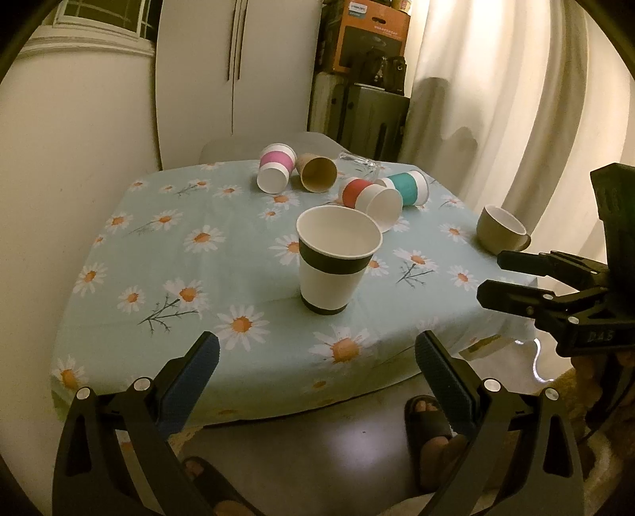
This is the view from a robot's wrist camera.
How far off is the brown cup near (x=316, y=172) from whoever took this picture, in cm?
Roughly 43.4 cm from the viewpoint.
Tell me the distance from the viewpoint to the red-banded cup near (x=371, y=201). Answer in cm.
Roughly 32.7 cm.
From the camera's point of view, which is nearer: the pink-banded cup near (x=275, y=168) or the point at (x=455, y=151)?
The pink-banded cup near (x=275, y=168), it seems.
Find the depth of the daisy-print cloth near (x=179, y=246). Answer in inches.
11.6 in.
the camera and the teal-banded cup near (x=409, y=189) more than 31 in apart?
No.
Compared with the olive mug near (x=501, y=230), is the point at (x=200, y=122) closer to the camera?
No.
